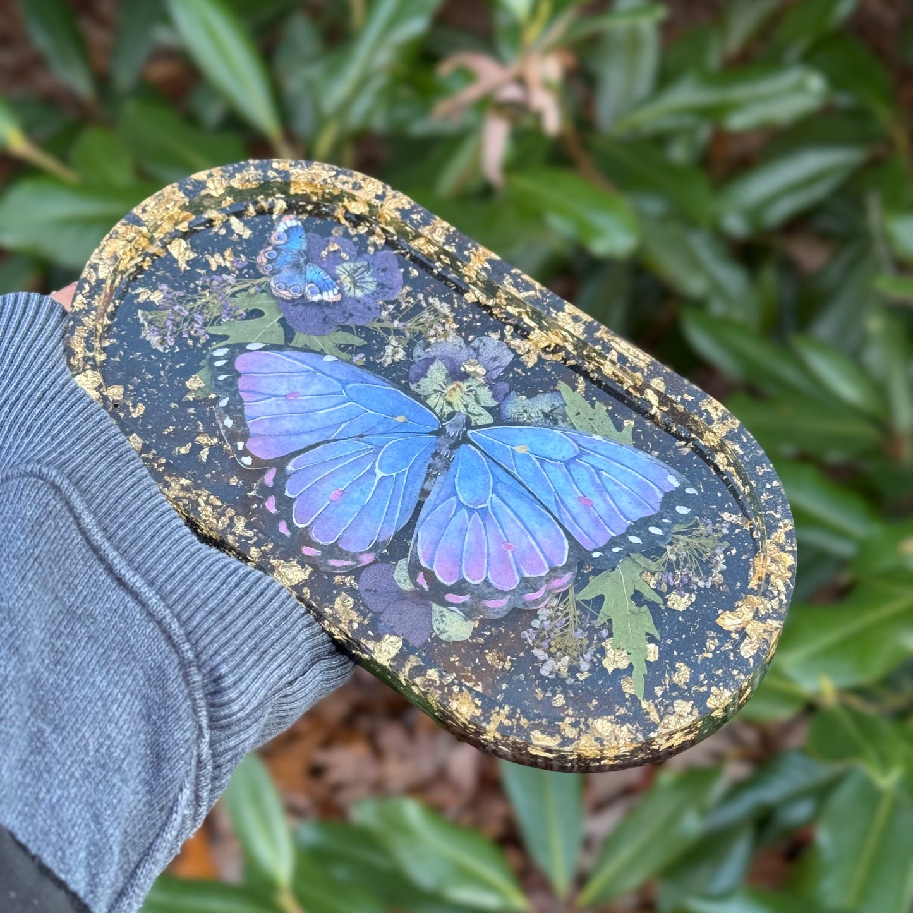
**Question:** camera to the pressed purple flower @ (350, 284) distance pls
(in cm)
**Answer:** approximately 33.0 cm

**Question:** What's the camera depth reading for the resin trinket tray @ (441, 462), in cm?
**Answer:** approximately 31.0 cm

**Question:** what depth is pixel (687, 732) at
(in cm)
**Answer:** approximately 28.9 cm

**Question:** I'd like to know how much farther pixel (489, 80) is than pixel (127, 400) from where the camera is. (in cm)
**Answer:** approximately 11.6 cm

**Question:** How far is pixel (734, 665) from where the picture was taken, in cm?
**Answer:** approximately 29.3 cm

